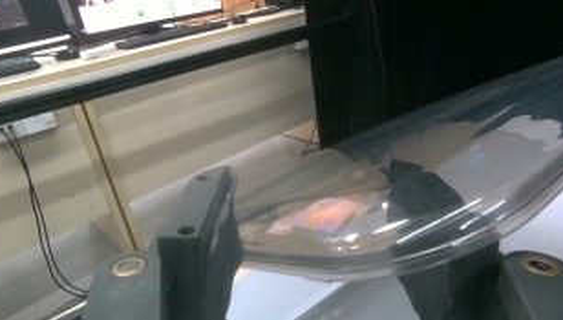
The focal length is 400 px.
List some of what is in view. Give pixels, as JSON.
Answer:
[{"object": "wooden desk", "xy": [161, 55]}, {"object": "lid", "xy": [472, 163]}]

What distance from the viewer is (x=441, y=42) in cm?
128.2

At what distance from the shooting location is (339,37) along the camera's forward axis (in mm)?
1344

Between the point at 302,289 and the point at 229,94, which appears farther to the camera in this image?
the point at 229,94

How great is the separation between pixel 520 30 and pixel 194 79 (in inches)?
40.36

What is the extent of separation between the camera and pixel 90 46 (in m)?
1.474

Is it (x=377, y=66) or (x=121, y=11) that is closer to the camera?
(x=377, y=66)

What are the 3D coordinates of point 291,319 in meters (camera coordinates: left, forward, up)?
(-0.007, 0.272, -0.111)

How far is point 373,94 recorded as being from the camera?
1.433 meters

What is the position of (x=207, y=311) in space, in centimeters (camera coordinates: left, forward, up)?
(1.4, 7.5, -2.9)

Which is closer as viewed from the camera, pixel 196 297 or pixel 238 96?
pixel 196 297

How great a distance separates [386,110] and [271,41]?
52.7 cm

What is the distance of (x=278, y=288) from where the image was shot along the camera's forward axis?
30.1 cm

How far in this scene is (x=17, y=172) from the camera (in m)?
1.126

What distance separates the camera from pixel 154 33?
1578 millimetres

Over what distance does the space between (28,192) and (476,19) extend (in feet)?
4.632

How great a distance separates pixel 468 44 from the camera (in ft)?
3.999

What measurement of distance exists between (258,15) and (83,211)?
1.084 m
